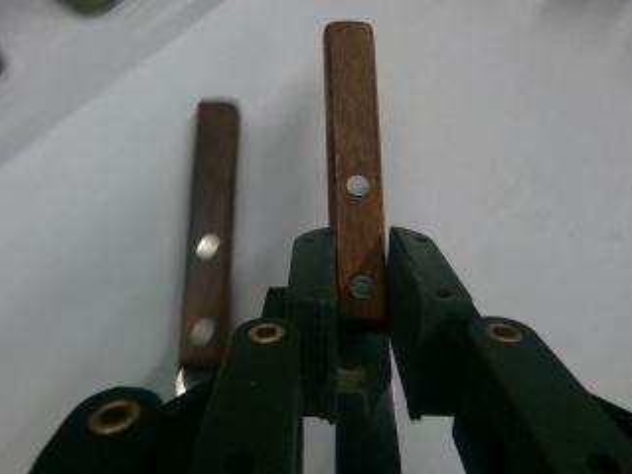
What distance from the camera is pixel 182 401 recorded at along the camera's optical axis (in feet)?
0.21

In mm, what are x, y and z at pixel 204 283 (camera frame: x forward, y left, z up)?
(130, 34, -14)

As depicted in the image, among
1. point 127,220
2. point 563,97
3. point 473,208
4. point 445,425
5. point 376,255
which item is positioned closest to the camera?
point 376,255

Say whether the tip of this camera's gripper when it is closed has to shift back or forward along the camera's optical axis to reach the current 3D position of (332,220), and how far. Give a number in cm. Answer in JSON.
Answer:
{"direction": "back", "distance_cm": 1.8}

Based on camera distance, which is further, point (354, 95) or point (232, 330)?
point (232, 330)

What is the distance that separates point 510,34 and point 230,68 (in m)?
0.14

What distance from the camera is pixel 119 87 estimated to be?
16.8cm

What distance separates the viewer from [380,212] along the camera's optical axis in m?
0.10

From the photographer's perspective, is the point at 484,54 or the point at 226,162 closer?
the point at 226,162

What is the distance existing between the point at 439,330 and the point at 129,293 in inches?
3.98

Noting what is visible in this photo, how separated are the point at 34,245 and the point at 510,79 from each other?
210 millimetres

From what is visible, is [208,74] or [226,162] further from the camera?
[208,74]

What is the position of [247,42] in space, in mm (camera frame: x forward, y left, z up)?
(189, 30, 86)

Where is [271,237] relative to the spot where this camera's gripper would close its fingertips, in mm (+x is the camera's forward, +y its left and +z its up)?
(37, 27, 7)

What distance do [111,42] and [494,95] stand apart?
0.17m

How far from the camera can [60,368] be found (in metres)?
0.12

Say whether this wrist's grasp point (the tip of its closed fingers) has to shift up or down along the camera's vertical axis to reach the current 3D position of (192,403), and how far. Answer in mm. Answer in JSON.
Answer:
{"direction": "down", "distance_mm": 18}

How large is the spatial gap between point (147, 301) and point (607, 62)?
0.25m

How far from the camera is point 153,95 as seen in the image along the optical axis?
0.555 ft

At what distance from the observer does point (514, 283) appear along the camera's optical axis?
0.16m

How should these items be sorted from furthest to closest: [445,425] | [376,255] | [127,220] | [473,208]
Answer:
[473,208] > [127,220] > [445,425] > [376,255]

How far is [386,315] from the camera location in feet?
0.29

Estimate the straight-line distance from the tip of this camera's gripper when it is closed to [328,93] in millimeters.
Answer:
44

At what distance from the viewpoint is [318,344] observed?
0.240ft

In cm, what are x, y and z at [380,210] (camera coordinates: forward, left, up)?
(9.5, -1.4, 0.6)

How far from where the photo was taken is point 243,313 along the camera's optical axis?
0.450ft

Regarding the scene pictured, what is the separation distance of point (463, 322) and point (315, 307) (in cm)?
2.5
